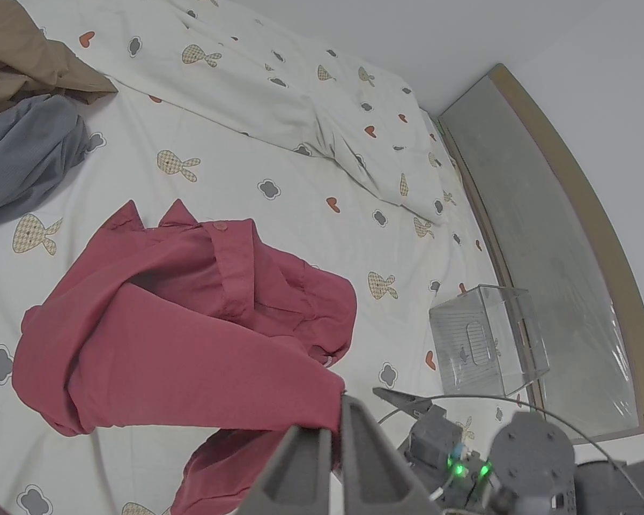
camera-to-pixel (448, 132) distance = 1.197 meters.
camera-to-pixel (393, 34) distance = 0.841 meters.
camera-to-pixel (252, 91) distance = 0.529 meters.
camera-to-pixel (133, 443) distance = 0.259 meters.
camera-to-pixel (368, 323) distance = 0.518 meters.
